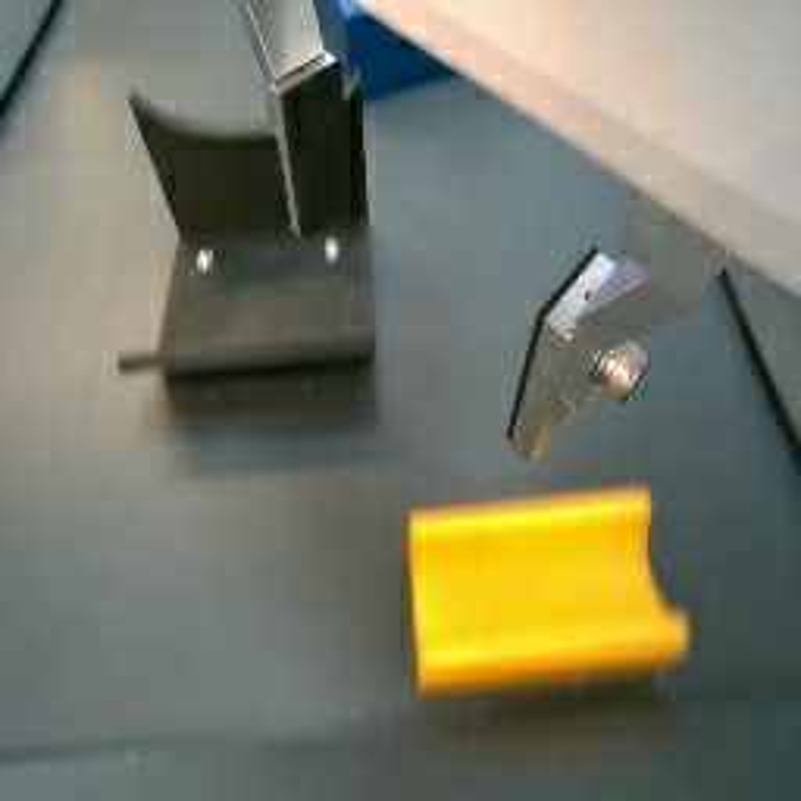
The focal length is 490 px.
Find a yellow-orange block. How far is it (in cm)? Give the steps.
Pixel: (549, 589)
Edges: (413, 605), (653, 578)
Span in pixels = √((653 - 413)² + (605 - 578)²) = 242 px
Real span ≈ 9.8 cm
Distance from the camera = focal length × real span / span in pixels = 490 × 9.8 / 242 = 19.8 cm
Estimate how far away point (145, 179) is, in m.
0.34
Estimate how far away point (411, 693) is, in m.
0.20
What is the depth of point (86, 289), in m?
0.30
